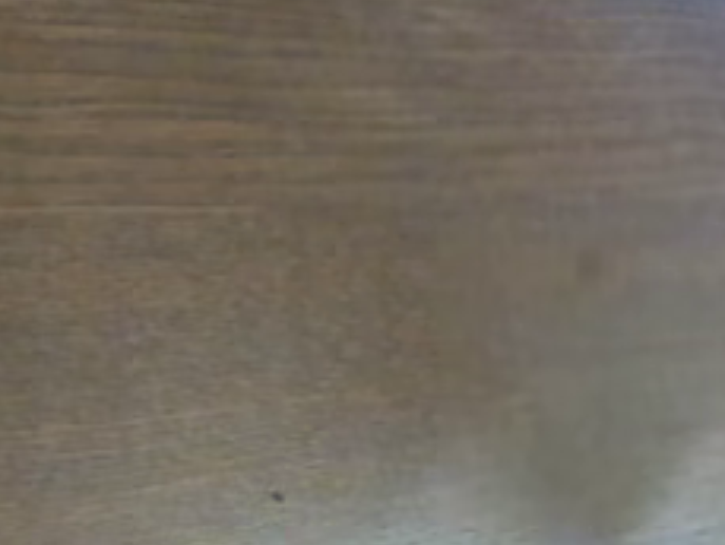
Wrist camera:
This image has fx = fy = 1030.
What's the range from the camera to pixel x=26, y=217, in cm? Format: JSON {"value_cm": 24.7}
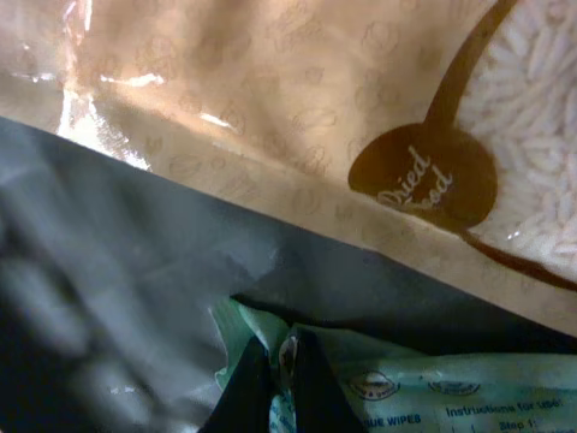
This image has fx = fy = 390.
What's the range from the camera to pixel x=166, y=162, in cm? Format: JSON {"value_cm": 7.7}
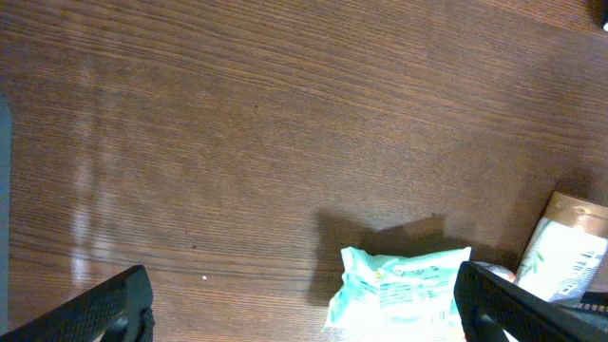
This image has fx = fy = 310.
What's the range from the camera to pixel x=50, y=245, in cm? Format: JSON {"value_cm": 24.0}
